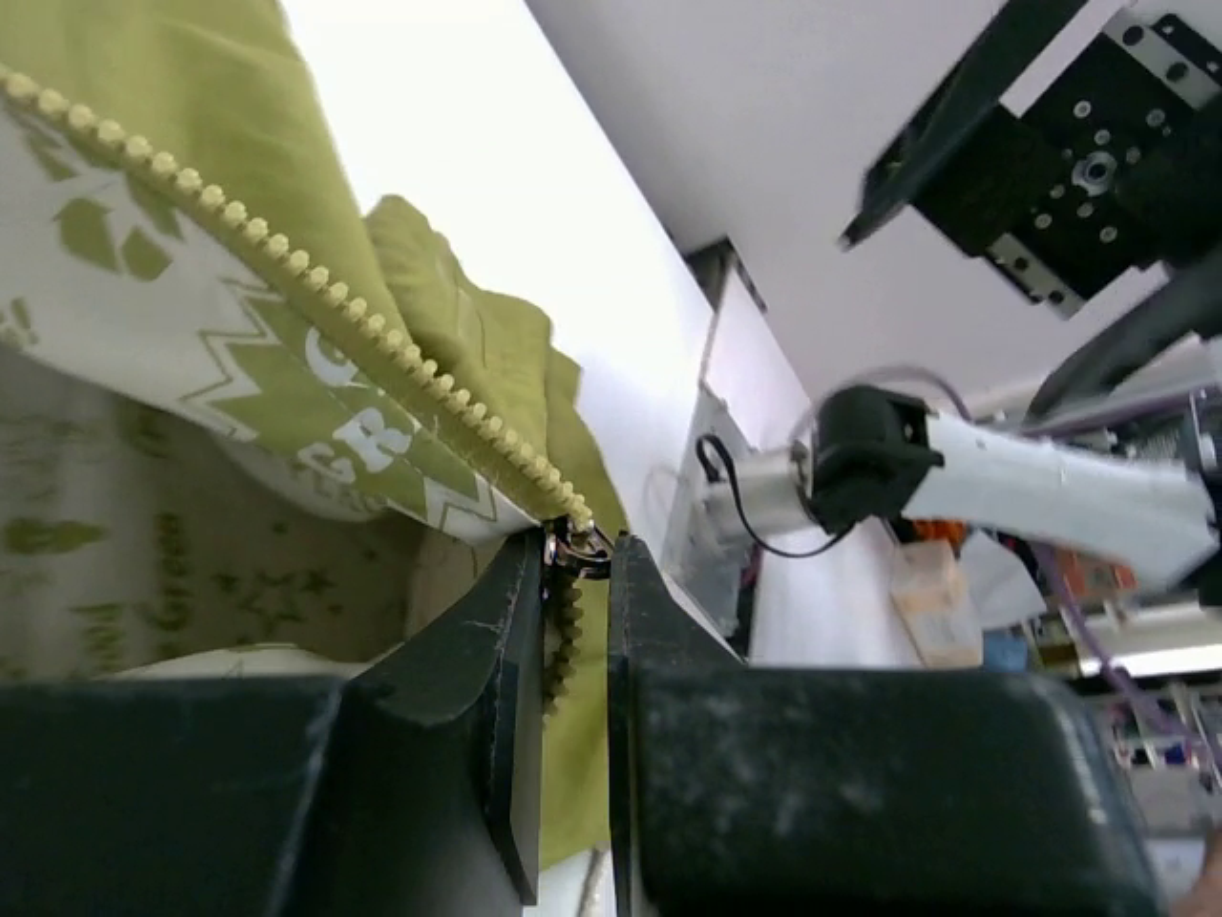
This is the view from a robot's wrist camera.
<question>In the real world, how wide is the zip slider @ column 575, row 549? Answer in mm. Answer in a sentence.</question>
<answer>The real-world width of the zip slider @ column 575, row 549 is close to 12 mm.</answer>
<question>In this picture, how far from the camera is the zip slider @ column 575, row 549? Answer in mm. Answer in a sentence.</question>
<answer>In this image, the depth of the zip slider @ column 575, row 549 is roughly 134 mm.</answer>
